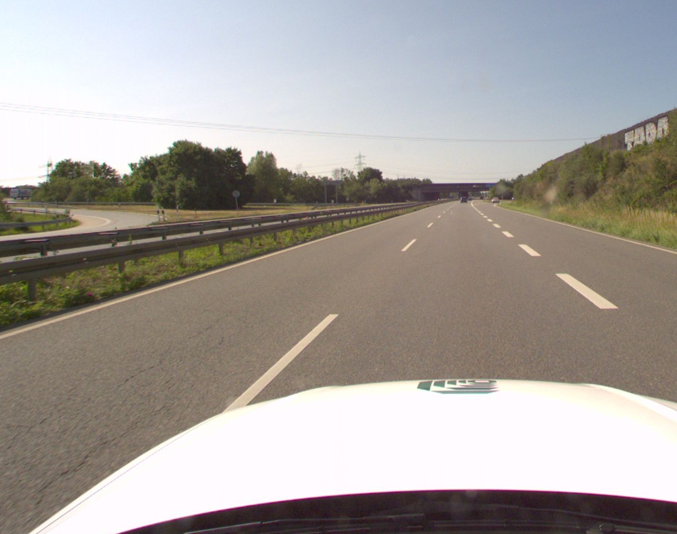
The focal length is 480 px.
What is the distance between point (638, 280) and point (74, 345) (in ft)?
26.6

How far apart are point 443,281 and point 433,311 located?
235 cm

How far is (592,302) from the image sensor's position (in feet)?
21.0

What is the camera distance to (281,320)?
6461mm

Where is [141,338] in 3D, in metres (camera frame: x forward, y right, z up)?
(6.04, -2.02, -0.72)

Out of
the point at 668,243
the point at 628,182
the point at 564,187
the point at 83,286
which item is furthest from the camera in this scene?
the point at 564,187

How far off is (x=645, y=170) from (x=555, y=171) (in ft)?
106

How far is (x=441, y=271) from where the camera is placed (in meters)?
9.77

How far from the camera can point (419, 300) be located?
7.18 m

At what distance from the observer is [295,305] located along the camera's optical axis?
24.1 ft

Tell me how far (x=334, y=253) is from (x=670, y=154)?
871 inches

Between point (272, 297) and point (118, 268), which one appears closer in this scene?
point (272, 297)

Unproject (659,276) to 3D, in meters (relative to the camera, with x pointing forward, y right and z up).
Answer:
(7.98, 5.89, -0.26)

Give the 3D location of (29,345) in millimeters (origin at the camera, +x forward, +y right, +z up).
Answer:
(6116, -3094, -743)

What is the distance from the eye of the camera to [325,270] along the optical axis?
1060cm

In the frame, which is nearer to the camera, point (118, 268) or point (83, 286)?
point (83, 286)

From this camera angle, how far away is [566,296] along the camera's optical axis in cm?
685

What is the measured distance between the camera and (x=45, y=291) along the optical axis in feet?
29.7

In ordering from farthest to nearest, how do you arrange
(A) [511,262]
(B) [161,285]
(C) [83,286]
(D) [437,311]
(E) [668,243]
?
(E) [668,243] > (A) [511,262] > (B) [161,285] > (C) [83,286] > (D) [437,311]

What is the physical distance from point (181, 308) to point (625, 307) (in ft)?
20.0

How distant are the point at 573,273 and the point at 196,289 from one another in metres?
6.83

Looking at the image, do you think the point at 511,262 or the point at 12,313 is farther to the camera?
the point at 511,262

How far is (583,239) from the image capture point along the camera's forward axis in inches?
611
